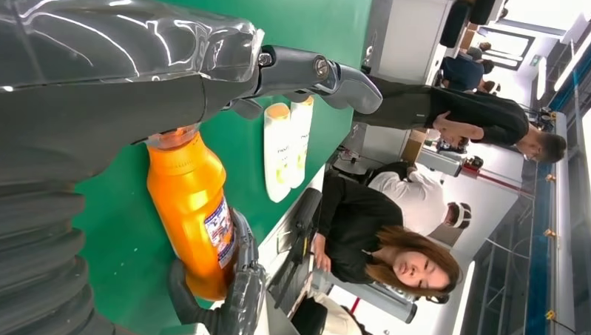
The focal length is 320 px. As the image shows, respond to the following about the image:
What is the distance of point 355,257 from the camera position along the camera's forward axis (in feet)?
3.619

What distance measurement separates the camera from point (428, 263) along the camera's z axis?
39.21 inches

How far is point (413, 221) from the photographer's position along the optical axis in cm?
195.2

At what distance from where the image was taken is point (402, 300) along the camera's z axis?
2567 millimetres

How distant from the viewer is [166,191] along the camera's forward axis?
0.284 metres

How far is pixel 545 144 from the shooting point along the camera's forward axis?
5.276 ft
